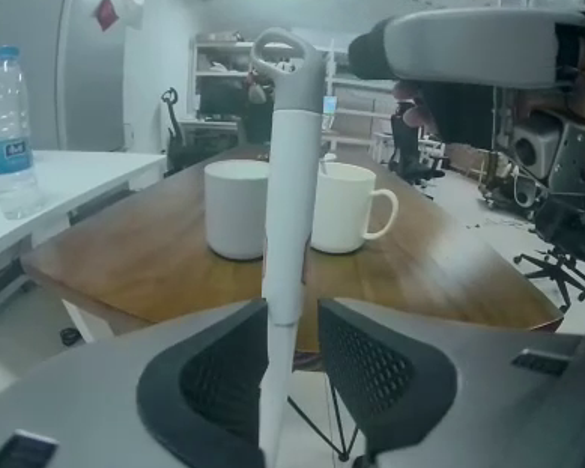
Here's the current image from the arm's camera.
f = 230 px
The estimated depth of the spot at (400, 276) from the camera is 238mm.
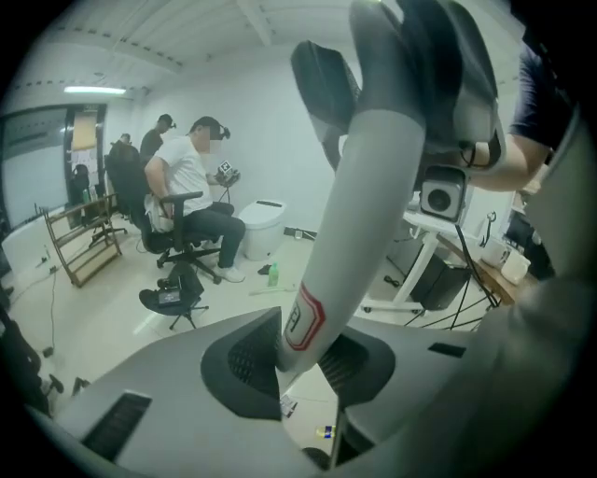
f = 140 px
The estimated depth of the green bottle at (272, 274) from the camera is 1023mm.
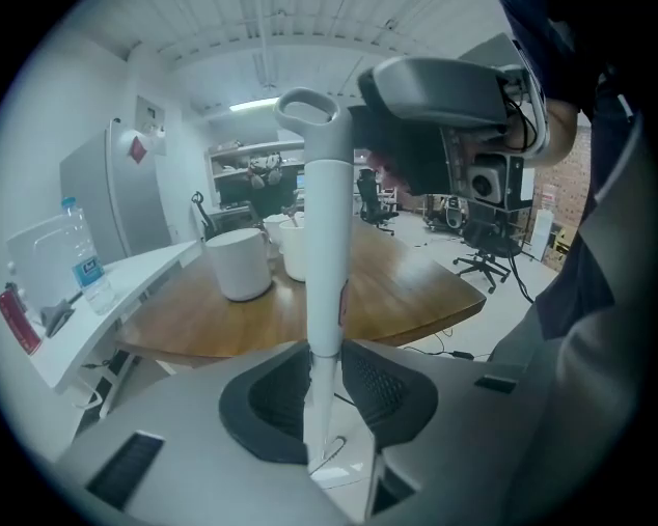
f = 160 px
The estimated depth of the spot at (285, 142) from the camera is 2540mm.
